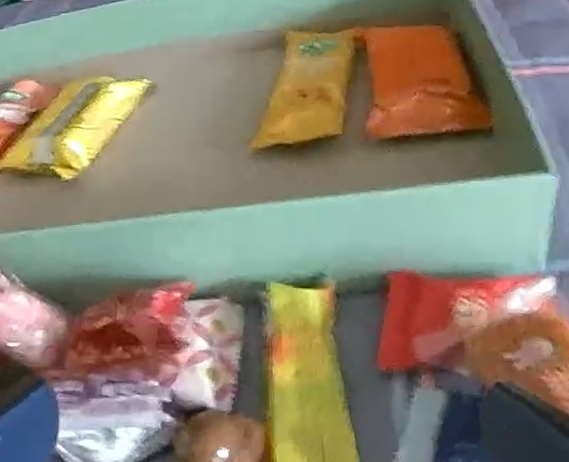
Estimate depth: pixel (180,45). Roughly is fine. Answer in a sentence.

I'd estimate 46 cm.

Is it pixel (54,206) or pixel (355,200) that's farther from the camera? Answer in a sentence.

Pixel (54,206) is the more distant one.

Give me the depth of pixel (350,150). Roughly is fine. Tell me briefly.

Somewhere near 36 cm.

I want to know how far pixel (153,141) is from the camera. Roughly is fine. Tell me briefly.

About 40 cm from the camera.

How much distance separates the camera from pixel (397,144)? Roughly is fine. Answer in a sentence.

The camera is 36 cm from pixel (397,144).

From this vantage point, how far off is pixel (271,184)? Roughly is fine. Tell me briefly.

Somewhere near 35 cm.

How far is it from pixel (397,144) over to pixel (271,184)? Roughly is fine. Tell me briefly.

Approximately 7 cm.

